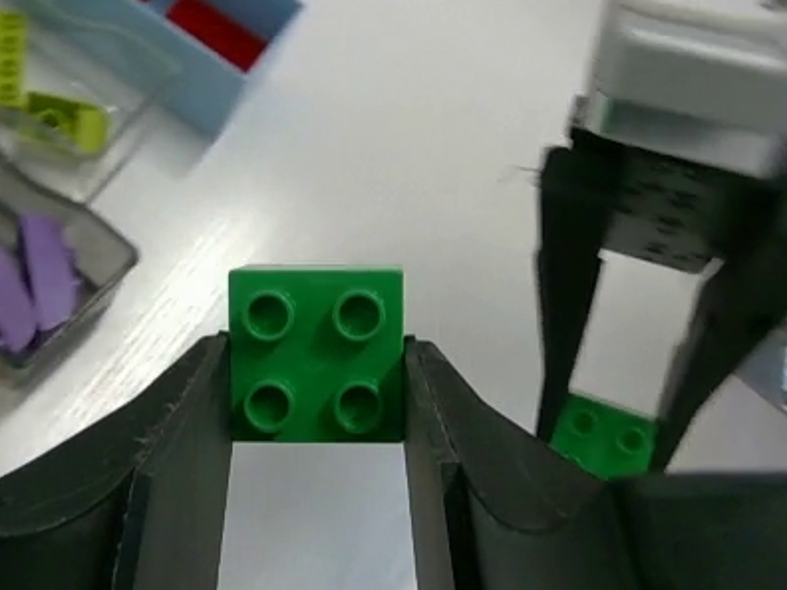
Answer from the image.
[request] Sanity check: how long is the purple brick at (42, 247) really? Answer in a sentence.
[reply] The real-world length of the purple brick at (42, 247) comes to approximately 6.0 centimeters.
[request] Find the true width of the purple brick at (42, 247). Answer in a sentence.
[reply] The width across the purple brick at (42, 247) works out to 2.4 centimeters.
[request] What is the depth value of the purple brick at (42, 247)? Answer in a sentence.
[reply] Seen from the camera, the purple brick at (42, 247) lies at a depth of 39.2 centimeters.
